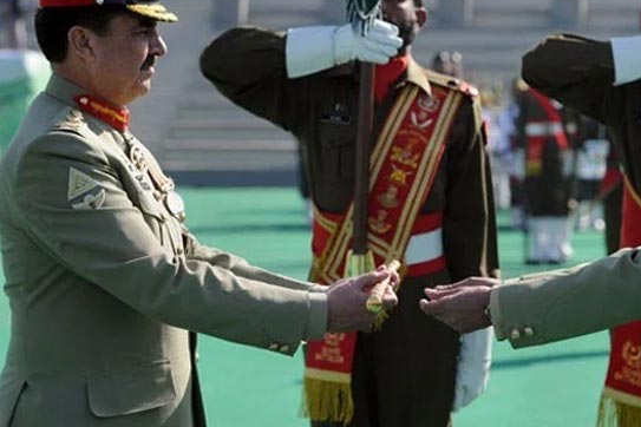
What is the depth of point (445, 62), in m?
25.680
